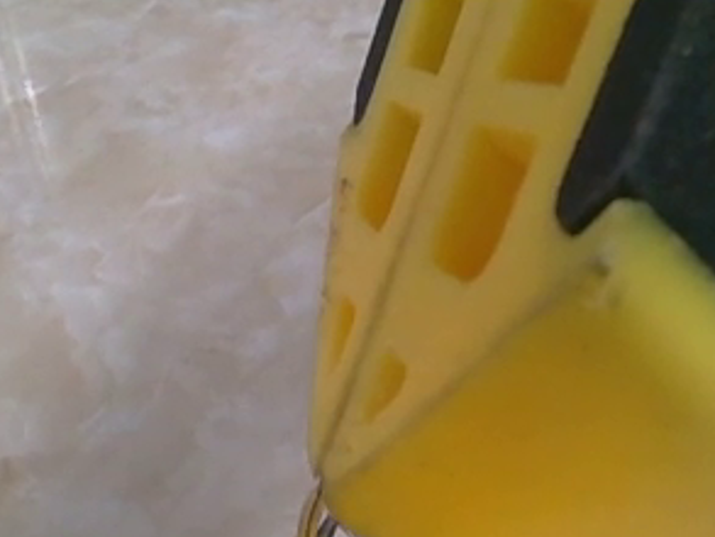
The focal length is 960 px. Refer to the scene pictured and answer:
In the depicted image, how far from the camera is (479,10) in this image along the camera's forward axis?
0.237ft

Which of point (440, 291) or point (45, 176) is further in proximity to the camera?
point (45, 176)

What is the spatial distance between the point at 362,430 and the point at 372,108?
0.03 m

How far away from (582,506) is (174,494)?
24.3cm

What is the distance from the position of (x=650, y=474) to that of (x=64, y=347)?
30.7cm

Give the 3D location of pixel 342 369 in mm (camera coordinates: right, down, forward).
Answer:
(-1, 8, 78)

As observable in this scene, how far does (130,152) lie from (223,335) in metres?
0.13

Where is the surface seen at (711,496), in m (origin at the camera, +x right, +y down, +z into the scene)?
(0.022, 0.014, 0.060)

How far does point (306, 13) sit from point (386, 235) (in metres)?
0.47

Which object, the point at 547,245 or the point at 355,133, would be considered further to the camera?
the point at 355,133

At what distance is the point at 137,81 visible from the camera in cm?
48.0

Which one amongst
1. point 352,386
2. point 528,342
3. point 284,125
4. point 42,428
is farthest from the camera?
point 284,125

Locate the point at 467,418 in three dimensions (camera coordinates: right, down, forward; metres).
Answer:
(0.007, 0.010, 0.061)

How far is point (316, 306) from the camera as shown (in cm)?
35.5

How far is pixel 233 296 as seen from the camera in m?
0.36

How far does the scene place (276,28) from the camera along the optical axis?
1.704 feet

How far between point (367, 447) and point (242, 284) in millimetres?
299

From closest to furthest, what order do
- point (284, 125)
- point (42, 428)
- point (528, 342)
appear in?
point (528, 342), point (42, 428), point (284, 125)

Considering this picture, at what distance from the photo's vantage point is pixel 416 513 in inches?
2.88

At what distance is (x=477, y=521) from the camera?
0.07m

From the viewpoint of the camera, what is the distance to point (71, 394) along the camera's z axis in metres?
0.32

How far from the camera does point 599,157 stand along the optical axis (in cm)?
5.1

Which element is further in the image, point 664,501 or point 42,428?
point 42,428
